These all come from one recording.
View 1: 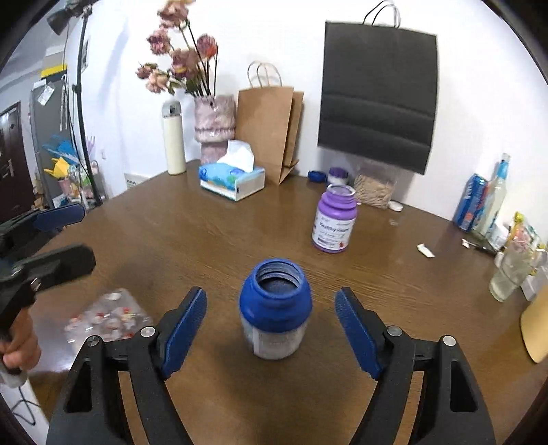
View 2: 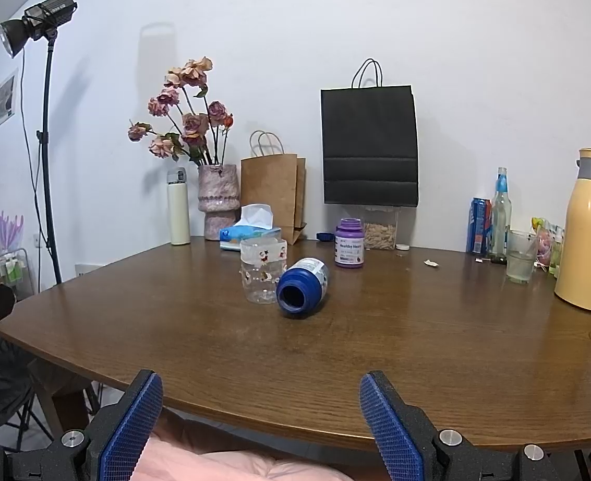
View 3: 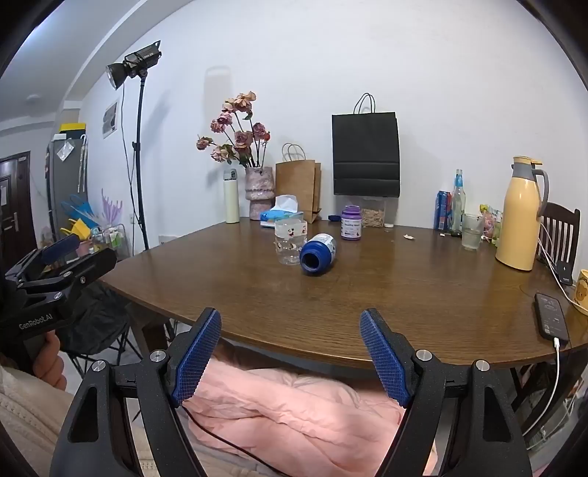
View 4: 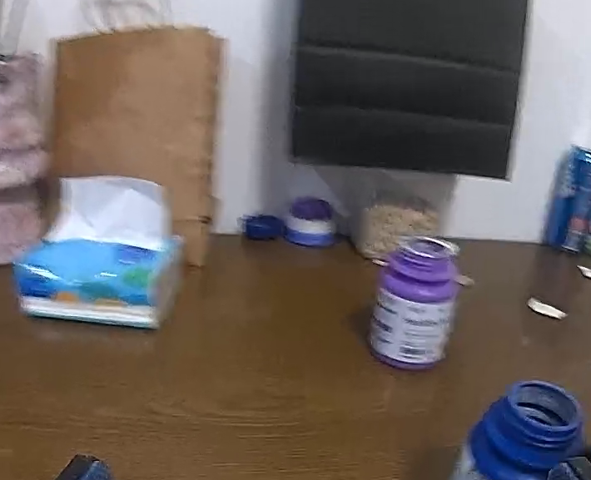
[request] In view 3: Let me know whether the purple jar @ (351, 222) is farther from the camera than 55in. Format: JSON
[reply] {"value": false}
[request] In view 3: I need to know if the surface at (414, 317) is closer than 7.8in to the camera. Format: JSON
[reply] {"value": false}
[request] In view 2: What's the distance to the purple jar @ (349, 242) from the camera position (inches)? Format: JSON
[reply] {"value_in": 26.0}
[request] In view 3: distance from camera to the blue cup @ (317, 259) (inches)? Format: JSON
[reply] {"value_in": 17.1}
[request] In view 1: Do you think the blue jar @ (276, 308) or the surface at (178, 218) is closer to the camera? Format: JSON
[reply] {"value": "blue jar @ (276, 308)"}
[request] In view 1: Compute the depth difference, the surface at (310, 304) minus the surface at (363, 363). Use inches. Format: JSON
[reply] {"value_in": 3.6}
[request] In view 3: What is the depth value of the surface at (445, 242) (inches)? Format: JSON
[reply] {"value_in": 24.9}
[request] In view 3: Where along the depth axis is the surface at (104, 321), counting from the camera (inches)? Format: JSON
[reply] {"value_in": 30.7}
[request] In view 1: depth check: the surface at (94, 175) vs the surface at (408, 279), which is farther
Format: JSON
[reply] {"value": "surface at (94, 175)"}
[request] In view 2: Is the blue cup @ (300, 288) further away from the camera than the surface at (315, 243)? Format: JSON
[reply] {"value": false}
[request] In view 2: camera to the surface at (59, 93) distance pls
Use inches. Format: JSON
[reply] {"value_in": 47.2}
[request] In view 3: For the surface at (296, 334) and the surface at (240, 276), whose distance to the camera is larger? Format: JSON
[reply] {"value": "surface at (240, 276)"}
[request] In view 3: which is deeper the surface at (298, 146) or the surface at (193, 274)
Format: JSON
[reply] {"value": "surface at (298, 146)"}
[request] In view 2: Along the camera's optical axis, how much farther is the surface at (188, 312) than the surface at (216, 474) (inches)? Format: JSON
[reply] {"value_in": 8.9}
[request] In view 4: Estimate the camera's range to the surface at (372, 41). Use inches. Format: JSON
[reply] {"value_in": 19.7}
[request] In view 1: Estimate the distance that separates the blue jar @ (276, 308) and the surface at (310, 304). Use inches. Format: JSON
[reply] {"value_in": 1.3}
